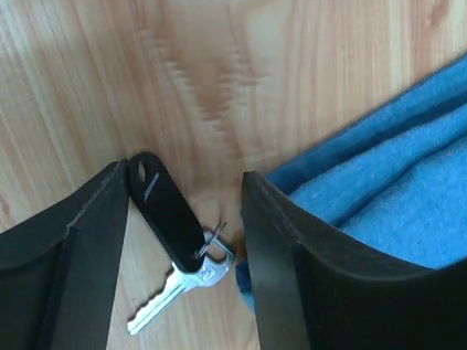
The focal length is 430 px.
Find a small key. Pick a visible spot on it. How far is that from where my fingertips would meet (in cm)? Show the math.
Where the fingertips would meet: pixel (181, 178), depth ≈ 14.9 cm
Small key: pixel (180, 283), depth ≈ 17.1 cm
Forward = object depth - fingertip depth = 17.1 - 14.9 = 2.2 cm
Right of the fingertips ≈ 0.0 cm
Down from the fingertips ≈ 4.5 cm
Total distance = √(forward² + right² + down²) = √(2.2² + 0.0² + 4.5²) = 5.0 cm
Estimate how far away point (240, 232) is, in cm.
17.1
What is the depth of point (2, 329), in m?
0.06
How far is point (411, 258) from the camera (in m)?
0.18
